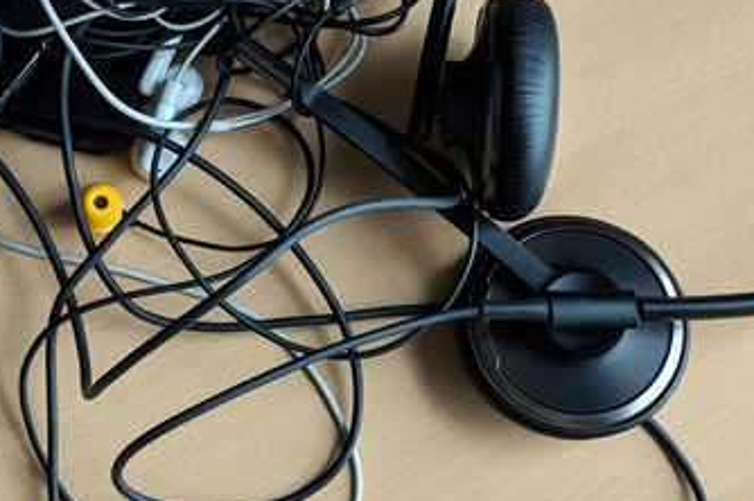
Operator: How long is the white earbud at (165,111) please, in cm? Return JSON.
Robot: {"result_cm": 3.3}
Operator: Distance, the black headphone at (497,104) to the headphone ear cup at (506,102), in cm? Return JSON.
Robot: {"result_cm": 0.6}
